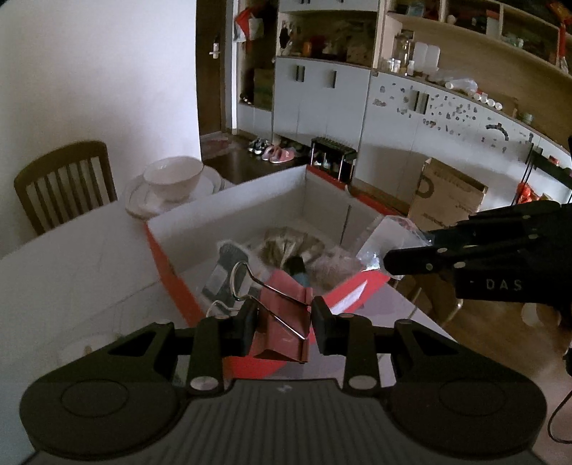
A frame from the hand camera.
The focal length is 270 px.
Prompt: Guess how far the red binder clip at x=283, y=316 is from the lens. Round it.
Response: The z-distance from the camera to the red binder clip at x=283, y=316 is 0.15 meters.

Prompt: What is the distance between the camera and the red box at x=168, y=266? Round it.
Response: Measured from the camera, the red box at x=168, y=266 is 0.26 meters away.

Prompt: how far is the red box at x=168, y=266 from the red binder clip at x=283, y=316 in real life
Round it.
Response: The straight-line distance between the red binder clip at x=283, y=316 and the red box at x=168, y=266 is 0.17 meters.

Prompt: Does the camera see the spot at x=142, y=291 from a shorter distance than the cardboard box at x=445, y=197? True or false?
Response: true

